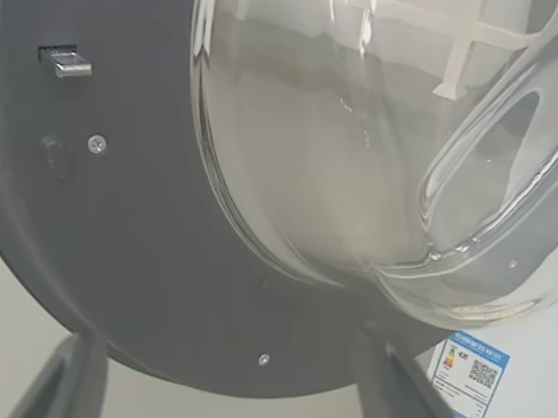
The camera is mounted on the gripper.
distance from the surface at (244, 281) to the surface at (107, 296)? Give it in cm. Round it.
8 centimeters.
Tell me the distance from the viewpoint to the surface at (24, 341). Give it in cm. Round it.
75 centimeters.
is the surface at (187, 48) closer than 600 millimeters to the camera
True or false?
True.
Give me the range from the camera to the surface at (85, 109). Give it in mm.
253 millimeters.
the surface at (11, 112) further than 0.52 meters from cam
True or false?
False.
